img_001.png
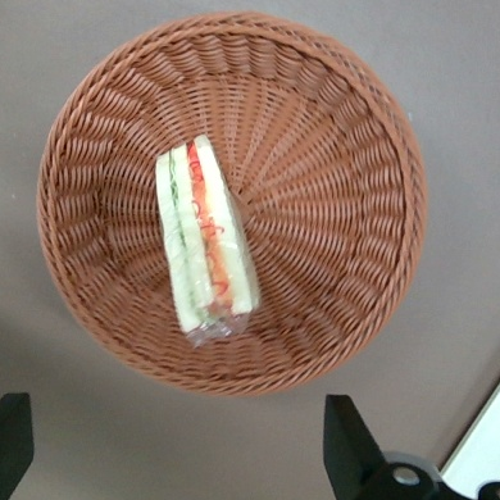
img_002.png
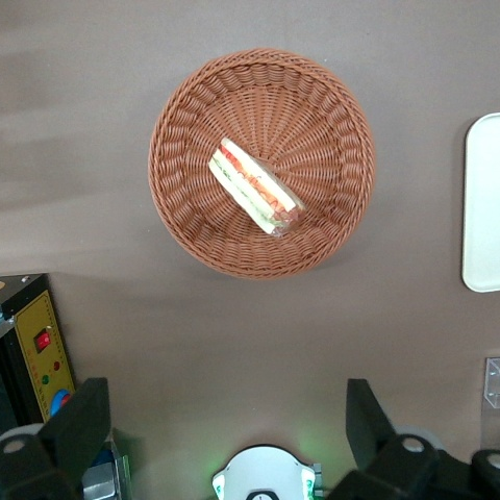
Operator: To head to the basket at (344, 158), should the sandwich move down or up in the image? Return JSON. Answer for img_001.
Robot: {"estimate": "up"}
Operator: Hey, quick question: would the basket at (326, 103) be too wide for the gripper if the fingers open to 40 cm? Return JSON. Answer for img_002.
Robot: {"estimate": false}
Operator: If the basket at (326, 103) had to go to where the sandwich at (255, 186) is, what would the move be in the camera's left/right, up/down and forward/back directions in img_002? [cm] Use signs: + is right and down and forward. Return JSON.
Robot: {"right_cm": -9.0, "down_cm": 11.2, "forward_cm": -3.1}
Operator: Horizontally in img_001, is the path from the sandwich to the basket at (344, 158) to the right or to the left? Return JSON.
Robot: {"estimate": "right"}
